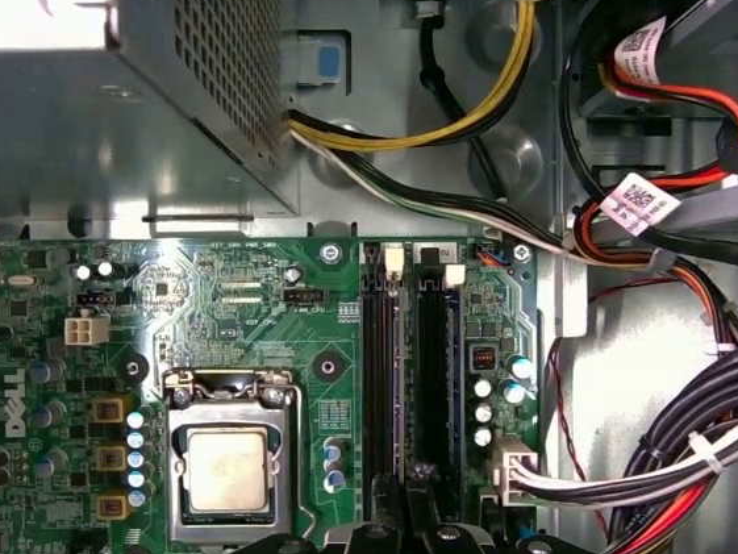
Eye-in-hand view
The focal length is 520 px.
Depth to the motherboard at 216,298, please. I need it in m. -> roughly 0.200 m
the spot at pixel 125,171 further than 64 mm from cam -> yes
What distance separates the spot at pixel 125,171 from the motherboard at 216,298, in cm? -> roughly 8.3 cm
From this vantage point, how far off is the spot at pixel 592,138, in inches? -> roughly 8.1 in
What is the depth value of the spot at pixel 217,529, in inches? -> roughly 7.6 in
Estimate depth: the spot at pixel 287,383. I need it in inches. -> roughly 7.8 in
